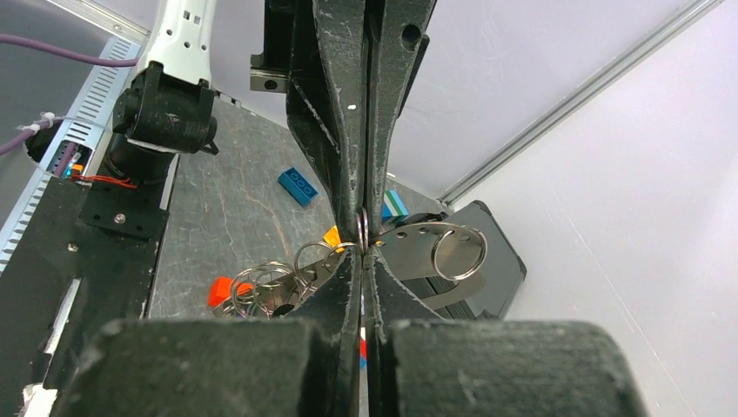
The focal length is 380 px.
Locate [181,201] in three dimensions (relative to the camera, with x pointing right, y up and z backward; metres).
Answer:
(-0.237, 0.010, -0.478)

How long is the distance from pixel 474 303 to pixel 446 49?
487 millimetres

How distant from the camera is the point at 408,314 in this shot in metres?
0.081

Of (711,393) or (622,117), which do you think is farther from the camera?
(622,117)

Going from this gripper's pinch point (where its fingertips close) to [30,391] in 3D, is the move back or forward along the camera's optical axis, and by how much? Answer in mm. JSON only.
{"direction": "forward", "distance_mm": 137}

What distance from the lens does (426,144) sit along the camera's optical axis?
3.042 feet

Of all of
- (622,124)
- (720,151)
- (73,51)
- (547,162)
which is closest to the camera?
(73,51)

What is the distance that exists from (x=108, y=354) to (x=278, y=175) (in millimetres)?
618

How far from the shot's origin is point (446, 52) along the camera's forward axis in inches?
29.32

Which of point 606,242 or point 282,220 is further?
point 606,242

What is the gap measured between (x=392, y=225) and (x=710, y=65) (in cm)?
67.3

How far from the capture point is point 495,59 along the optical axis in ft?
2.535

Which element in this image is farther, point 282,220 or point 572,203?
point 572,203

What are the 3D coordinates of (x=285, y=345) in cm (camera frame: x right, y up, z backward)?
(-0.7, -1.2, -3.3)

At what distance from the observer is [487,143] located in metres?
0.956

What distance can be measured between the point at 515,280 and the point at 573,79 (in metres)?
0.473

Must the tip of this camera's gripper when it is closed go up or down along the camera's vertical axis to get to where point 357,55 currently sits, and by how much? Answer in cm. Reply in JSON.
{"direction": "up", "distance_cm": 7.3}

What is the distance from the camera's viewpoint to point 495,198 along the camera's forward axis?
0.979 m

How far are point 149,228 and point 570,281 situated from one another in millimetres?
771

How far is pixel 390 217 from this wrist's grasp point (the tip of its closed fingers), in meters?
0.587

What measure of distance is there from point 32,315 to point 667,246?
0.900 m

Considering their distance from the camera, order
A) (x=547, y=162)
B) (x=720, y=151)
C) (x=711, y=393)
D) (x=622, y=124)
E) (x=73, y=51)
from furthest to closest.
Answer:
(x=547, y=162) > (x=622, y=124) > (x=720, y=151) > (x=711, y=393) > (x=73, y=51)

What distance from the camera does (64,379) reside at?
1.002ft

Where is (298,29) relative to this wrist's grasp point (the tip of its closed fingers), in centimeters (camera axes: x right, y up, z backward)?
(-2.7, 9.1, -0.5)

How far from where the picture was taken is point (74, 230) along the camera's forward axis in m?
0.372

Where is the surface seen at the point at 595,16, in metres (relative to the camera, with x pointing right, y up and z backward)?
(0.450, 0.380, -0.734)

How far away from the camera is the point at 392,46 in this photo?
13.8cm
